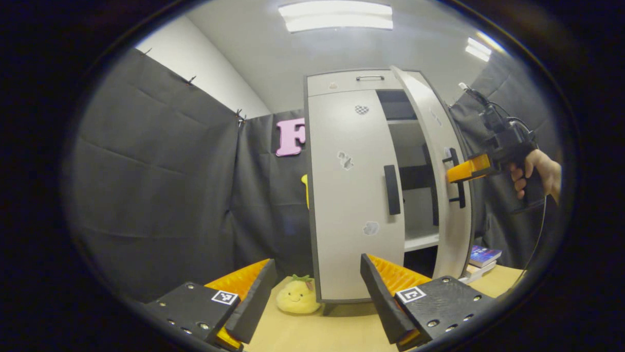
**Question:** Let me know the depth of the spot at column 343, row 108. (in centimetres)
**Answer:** 55 centimetres or so.

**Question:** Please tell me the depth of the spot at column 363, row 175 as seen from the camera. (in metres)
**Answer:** It's about 0.48 metres away.

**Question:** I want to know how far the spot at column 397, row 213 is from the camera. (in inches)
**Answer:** Estimated at 16 inches.

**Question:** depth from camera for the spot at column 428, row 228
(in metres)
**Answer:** It's about 0.62 metres away.

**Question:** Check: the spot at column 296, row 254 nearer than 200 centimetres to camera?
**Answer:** Yes

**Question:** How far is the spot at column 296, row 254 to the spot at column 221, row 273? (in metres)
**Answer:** Around 0.53 metres, point to point.

